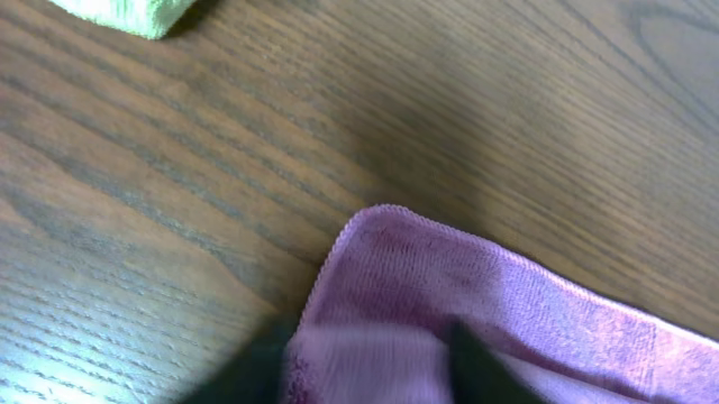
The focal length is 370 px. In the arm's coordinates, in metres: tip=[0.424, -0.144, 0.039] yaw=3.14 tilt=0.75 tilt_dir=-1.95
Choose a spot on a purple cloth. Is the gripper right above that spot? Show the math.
Purple cloth: pixel (412, 275)
Where the gripper would land: (321, 318)
Offset right in the image ≈ 0.038 m
Offset up in the image ≈ 0.017 m
Image right, in the arm's axes = (cos(yaw), sin(yaw)) = (cos(3.14), sin(3.14)) = (-1.000, 0.002)
Image up, in the arm's axes = (-sin(yaw), cos(yaw)) = (-0.002, -1.000)
Move = offset right × image right + offset up × image up = 0.038 × (-1.000, 0.002) + 0.017 × (-0.002, -1.000) = (-0.038, -0.017) m
Goal = tip + move = (0.424, -0.144) + (-0.038, -0.017) = (0.386, -0.161) m
Length of the move = √((-0.038)² + (-0.017)²) = 0.042 m
Lined up (within 0.02 m)? 0.042 ≥ 0.02, so no
